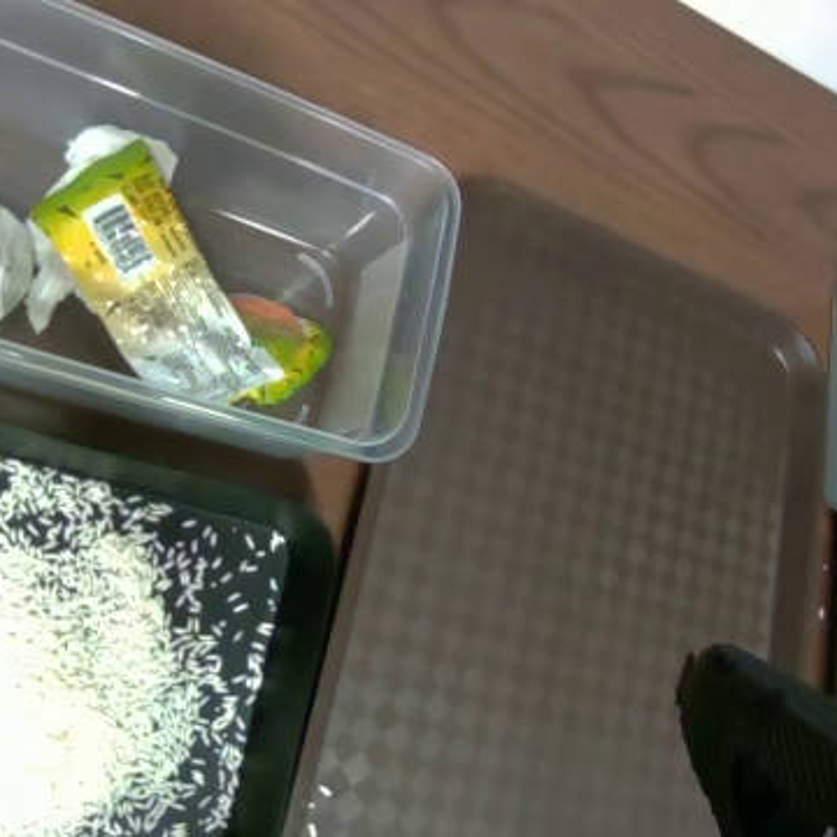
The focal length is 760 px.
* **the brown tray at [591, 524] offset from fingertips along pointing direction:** 29.2 cm.
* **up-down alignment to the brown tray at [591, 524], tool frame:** Down by 17.2 cm.
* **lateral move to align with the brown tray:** Right by 15.2 cm.
